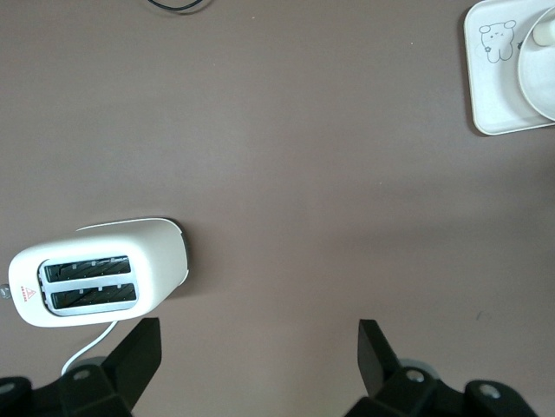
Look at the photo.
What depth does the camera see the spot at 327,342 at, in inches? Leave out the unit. 25.7
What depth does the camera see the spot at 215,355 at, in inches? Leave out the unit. 26.2
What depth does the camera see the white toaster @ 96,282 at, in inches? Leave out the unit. 20.1
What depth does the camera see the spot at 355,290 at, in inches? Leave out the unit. 25.1
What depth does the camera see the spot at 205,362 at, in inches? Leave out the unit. 26.3
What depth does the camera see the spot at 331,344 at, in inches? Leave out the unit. 25.7
